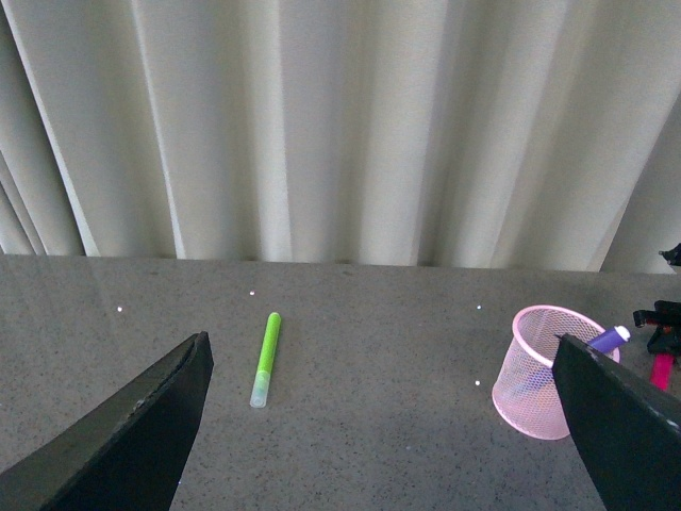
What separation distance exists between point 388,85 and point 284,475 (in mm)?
437

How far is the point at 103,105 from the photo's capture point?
53.6 cm

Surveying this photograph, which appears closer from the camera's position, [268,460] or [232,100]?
[268,460]

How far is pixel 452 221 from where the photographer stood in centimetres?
64.8

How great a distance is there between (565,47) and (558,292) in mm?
326

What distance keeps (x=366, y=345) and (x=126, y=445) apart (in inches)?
17.47

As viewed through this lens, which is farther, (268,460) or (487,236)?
(487,236)

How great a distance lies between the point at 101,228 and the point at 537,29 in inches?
24.48

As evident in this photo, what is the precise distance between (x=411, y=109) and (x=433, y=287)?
249mm

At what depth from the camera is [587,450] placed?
88 mm

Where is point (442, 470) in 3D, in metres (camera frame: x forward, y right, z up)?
(0.371, 0.090, -0.183)

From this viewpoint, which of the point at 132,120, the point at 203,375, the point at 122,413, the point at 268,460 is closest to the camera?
the point at 122,413

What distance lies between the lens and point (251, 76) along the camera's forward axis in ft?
1.69

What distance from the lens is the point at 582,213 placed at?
24.35 inches

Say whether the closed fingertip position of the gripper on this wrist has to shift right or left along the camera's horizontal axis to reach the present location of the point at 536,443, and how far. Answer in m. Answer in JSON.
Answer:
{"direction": "right", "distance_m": 0.177}

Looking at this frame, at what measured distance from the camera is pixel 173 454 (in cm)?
8.3

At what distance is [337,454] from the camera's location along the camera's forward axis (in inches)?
14.90

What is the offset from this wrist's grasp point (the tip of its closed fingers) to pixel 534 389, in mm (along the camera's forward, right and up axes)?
(274, 165, -92)

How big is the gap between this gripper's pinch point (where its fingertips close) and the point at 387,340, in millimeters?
419

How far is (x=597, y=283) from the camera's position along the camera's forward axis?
644 mm

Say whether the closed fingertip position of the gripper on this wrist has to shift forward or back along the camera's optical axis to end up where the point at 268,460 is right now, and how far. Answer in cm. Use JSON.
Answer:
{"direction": "forward", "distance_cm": 26.8}

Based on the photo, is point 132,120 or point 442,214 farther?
point 442,214

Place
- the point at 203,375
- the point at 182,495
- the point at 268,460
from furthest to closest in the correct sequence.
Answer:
the point at 268,460 → the point at 182,495 → the point at 203,375

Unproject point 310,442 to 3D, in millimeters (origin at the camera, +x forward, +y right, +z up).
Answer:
(387, -27, -165)

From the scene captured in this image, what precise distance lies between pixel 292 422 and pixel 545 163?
0.48 meters

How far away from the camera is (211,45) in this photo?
1.640 ft

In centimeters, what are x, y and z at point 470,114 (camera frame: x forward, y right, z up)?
(56.1, 17.3, 19.5)
